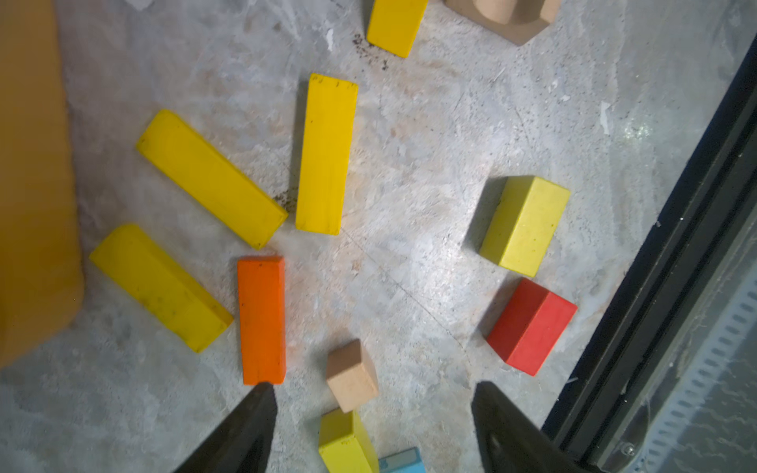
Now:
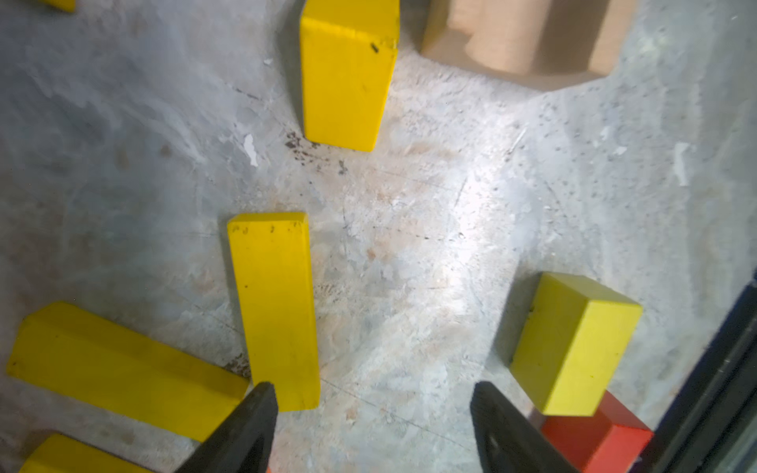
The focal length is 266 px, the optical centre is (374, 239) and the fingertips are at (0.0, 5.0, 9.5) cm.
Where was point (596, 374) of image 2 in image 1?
[538, 238]
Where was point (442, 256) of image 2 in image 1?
[441, 146]
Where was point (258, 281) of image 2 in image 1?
[320, 119]
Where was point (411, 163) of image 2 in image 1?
[429, 73]
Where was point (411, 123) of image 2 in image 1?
[433, 46]
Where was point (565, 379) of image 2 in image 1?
[515, 237]
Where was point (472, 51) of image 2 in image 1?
[475, 1]
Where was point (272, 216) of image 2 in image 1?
[337, 80]
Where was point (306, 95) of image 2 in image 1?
[376, 1]
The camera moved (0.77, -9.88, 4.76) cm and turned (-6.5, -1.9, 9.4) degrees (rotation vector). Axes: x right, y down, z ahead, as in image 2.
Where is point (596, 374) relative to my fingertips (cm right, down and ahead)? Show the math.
Same point in image 1: (538, 238)
Lens distortion: small
Without the rotation = (538, 238) rotated by (6.5, 1.9, -9.4) degrees = (548, 179)
Parallax in y = 179 - 374 = -195 px
Pixels from centre = 179 - 239 = -60 px
Depth = (focal length * move down - pixels from centre * move ahead) / parallax = (266 * (-9.88) - (-60) * 4.76) / (-195) = (-2628.08 - (-285.6)) / (-195) = -2342.48 / (-195) = 12.0 cm
Right of the camera ~ 10.1 cm
Down from the camera ~ 5.7 cm
Offset = (right, down, depth) - fingertips = (10.1, 5.7, 12.0) - (0.0, 5.0, 9.5) = (10.1, 0.7, 2.5) cm
Is that point where the fingertips would close? no
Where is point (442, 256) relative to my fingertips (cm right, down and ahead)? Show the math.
Same point in image 1: (441, 146)
Lens distortion: small
Without the rotation = (441, 146) rotated by (6.5, 1.9, -9.4) degrees = (434, 98)
Parallax in y = 98 - 256 = -158 px
Pixels from centre = 98 - 239 = -141 px
Depth = (focal length * move down - pixels from centre * move ahead) / parallax = (266 * (-9.88) - (-141) * 4.76) / (-158) = (-2628.08 - (-671.16)) / (-158) = -1956.92 / (-158) = 12.4 cm
Right of the camera = (x - centre x) * depth / focal length = (442 - 374) * 12.4 / 266 = 3.2 cm
Down from the camera = (y - centre y) * depth / focal length = (256 - 239) * 12.4 / 266 = 0.8 cm
Offset = (right, down, depth) - fingertips = (3.2, 0.8, 12.4) - (0.0, 5.0, 9.5) = (3.2, -4.2, 2.9) cm
Is that point where the fingertips would close? no
